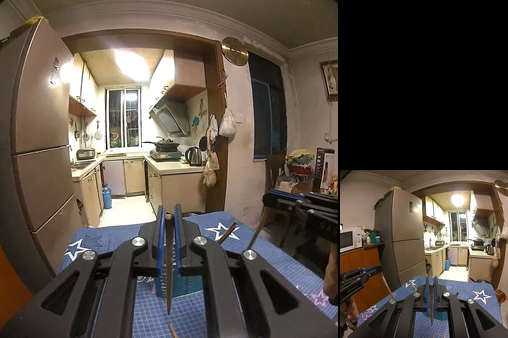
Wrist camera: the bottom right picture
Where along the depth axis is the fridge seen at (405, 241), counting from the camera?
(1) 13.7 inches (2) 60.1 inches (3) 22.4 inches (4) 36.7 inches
4
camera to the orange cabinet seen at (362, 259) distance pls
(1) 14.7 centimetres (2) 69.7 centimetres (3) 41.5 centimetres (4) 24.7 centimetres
2
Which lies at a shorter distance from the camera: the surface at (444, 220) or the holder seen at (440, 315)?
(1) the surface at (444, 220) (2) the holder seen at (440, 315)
2
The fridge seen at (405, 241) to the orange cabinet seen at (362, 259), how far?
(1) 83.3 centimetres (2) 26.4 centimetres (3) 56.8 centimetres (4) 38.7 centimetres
3
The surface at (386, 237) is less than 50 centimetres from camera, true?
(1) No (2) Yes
1
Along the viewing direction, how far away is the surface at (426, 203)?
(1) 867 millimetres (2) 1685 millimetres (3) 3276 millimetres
2
